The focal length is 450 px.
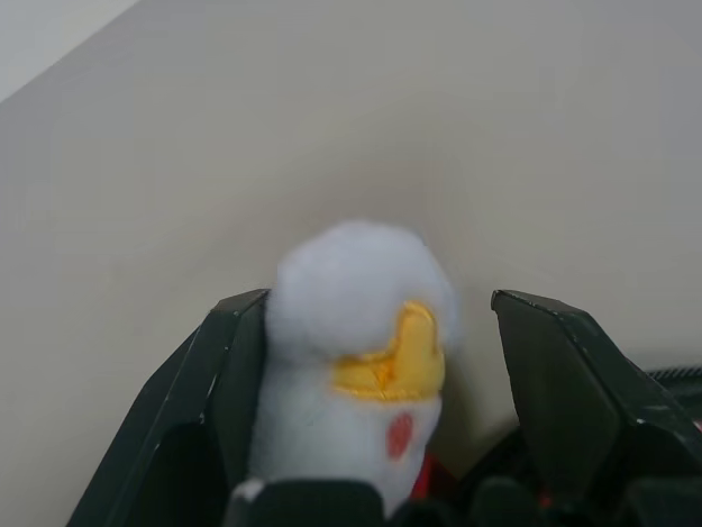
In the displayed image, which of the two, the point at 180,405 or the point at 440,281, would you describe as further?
the point at 440,281

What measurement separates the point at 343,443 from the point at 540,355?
39 millimetres

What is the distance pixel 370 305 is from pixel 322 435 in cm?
2.5

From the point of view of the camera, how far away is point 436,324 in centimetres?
8.7

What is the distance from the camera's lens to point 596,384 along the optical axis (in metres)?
0.06

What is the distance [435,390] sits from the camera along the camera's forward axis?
0.278 ft

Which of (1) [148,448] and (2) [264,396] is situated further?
(2) [264,396]

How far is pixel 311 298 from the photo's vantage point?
0.273ft

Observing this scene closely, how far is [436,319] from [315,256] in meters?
0.03

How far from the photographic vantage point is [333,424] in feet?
0.26

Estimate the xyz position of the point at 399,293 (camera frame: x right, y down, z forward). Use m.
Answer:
(0.009, 0.006, 0.086)

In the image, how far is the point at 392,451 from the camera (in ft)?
0.26

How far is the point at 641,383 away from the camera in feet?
0.21

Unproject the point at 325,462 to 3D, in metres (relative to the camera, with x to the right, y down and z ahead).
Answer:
(-0.005, 0.036, 0.078)

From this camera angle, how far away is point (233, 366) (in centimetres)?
6.9

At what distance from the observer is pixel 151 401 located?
2.46 inches

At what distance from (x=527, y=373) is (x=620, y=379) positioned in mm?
20

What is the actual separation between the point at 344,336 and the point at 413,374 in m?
0.01

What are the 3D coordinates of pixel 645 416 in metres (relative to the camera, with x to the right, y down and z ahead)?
(0.040, 0.021, 0.059)

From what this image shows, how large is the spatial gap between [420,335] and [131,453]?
52mm

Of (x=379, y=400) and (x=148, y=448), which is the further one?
(x=379, y=400)
